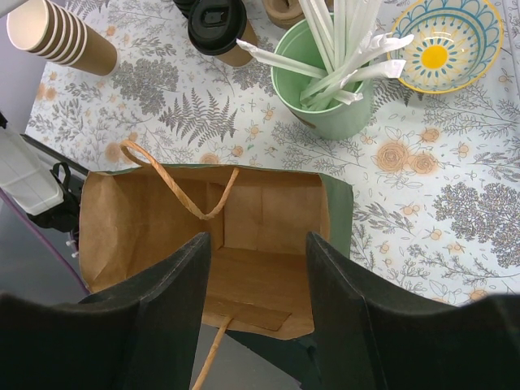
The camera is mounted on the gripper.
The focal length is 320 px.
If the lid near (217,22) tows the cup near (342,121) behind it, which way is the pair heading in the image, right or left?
Left
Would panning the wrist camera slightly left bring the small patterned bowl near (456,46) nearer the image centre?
No
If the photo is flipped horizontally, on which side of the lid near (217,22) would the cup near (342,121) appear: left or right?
Left
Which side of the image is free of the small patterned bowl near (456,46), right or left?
Left
